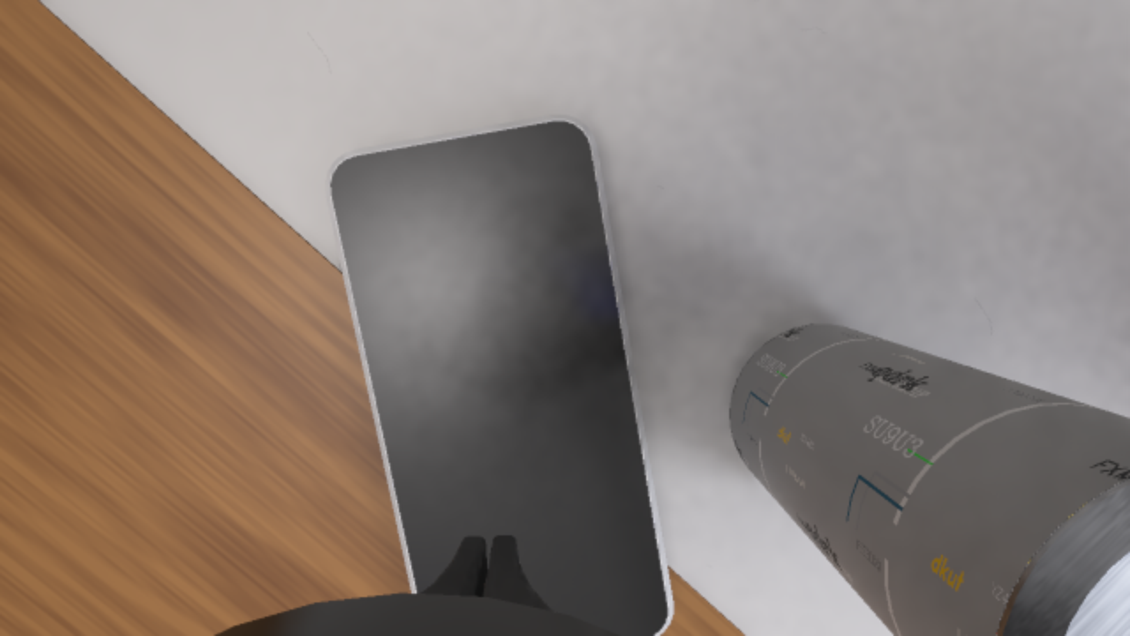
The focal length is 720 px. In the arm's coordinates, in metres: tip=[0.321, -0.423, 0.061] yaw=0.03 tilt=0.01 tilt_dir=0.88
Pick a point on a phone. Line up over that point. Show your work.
Phone: at (504, 361)
Spot straight below the gripper: (511, 424)
Gap right in the image ≈ -0.001 m
Gap up in the image ≈ 0.018 m
Image right, in the arm's axes = (cos(yaw), sin(yaw)) = (cos(0.03), sin(0.03)) = (1.000, 0.030)
Image up, in the arm's axes = (-sin(yaw), cos(yaw)) = (-0.030, 1.000)
Move = gap right * image right + gap up * image up = -0.001 * (1.000, 0.030) + 0.018 * (-0.030, 1.000) = (-0.002, 0.018) m
Goal = tip + move = (0.321, -0.423) + (-0.002, 0.018) = (0.319, -0.405) m
Distance to move = sqrt((-0.002)^2 + 0.018^2) = 0.018 m
Lined up to begin with (within 0.02 m)? 0.018 < 0.02, so yes
